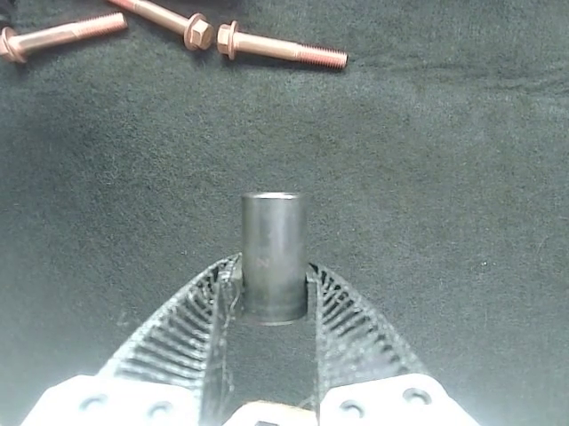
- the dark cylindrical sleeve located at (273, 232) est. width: 1.8 cm
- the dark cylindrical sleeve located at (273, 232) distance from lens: 11.2 cm
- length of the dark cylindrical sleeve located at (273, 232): 3.8 cm
